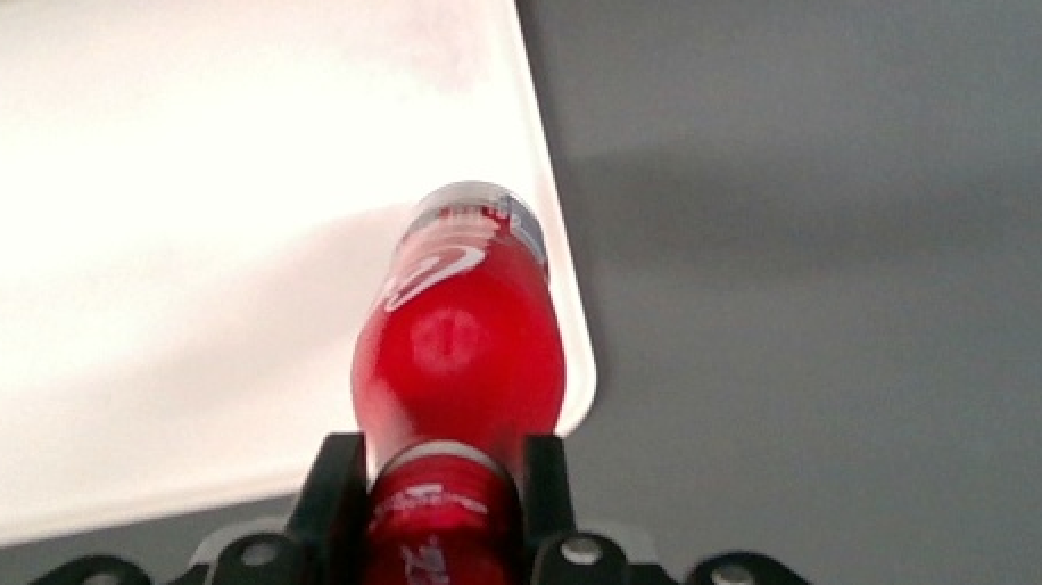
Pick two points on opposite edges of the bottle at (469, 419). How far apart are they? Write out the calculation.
True size ≈ 4.1 cm
Edge pixels: (358, 419), (556, 419)
Apparent size = 556 - 358 = 198 px
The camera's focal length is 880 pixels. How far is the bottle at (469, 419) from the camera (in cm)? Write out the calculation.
Depth = focal length × true size / apparent size = 880 × 4.1 / 198 = 18.2 cm
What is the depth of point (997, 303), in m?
0.408
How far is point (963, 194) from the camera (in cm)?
39.8
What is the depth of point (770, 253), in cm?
40.6
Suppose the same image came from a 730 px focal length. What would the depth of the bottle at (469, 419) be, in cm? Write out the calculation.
Depth = focal length × true size / apparent size = 730 × 4.1 / 198 = 15.1 cm
